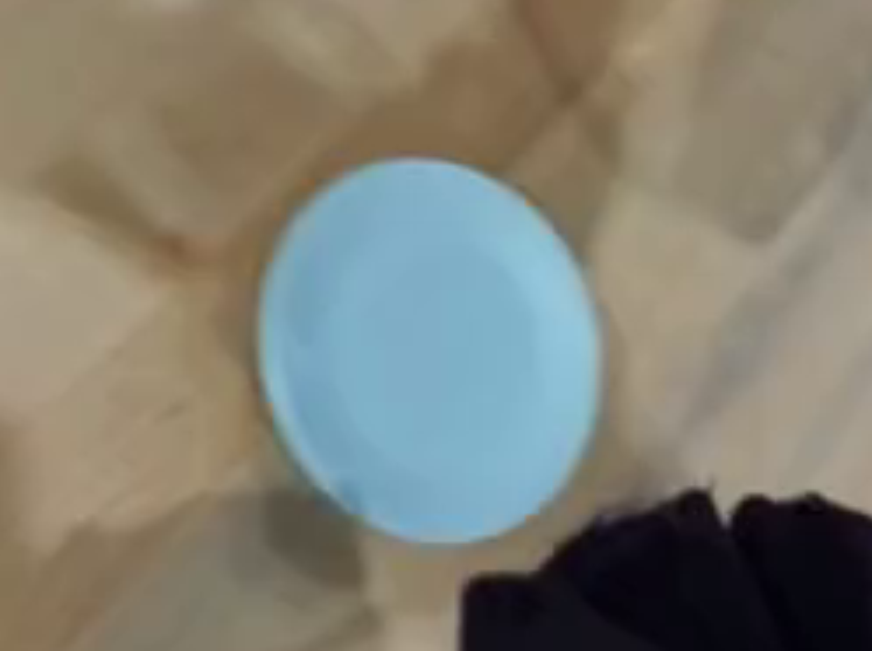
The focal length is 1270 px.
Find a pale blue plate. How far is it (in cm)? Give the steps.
Location: (428, 348)
Edge pixels: (430, 162), (430, 540)
Size in the image = 540 - 162 = 378 px
Physical size: about 11.3 cm
Depth = focal length * physical size / size in the image = 1270 * 11.3 / 378 = 38.0 cm
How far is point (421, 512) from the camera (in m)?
0.367
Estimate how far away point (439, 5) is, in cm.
40.3
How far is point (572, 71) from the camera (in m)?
0.427
